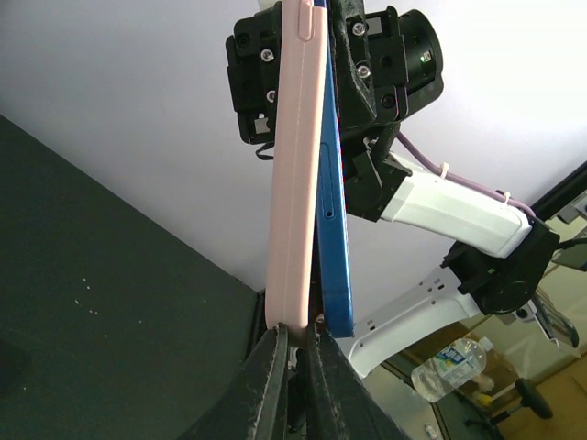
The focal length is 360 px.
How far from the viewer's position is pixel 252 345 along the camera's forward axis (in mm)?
636

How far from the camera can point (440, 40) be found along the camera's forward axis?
0.611 metres

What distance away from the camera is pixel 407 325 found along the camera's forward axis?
464 mm

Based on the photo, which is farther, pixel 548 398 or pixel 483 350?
pixel 548 398

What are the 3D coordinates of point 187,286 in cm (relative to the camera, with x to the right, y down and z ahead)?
(-18.6, 11.1, 62.7)

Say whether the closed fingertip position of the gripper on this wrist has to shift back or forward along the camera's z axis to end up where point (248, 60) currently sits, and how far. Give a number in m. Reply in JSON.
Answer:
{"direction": "forward", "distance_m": 0.109}

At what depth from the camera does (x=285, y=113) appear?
0.089 m

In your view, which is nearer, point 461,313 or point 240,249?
point 461,313

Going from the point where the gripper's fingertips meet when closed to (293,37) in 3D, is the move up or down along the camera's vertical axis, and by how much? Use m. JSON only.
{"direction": "up", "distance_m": 0.078}

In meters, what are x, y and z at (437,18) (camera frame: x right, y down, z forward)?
(0.239, -0.341, 0.598)

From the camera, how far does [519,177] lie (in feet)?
2.338

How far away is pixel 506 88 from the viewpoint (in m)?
0.642

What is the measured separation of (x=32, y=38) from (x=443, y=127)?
2.458ft

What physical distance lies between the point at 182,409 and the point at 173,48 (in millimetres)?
571

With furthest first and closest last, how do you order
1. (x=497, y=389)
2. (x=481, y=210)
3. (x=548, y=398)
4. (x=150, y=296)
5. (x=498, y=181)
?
(x=497, y=389)
(x=548, y=398)
(x=498, y=181)
(x=150, y=296)
(x=481, y=210)

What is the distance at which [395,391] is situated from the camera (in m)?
0.860

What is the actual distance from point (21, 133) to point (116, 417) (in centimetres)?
50.8

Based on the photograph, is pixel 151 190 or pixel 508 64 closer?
pixel 508 64

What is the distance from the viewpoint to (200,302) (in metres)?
0.623

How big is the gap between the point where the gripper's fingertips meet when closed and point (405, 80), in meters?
0.173

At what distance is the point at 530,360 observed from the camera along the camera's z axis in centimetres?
299.2

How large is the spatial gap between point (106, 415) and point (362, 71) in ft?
1.391

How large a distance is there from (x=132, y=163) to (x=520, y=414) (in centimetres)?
353.2

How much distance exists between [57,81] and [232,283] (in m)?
0.494

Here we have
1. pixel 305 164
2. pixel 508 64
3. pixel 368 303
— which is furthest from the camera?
pixel 368 303

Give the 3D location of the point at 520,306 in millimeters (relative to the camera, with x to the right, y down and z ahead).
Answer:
(272, 101, 430)

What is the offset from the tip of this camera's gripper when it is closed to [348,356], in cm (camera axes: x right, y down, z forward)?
(7.1, 14.6, 38.8)
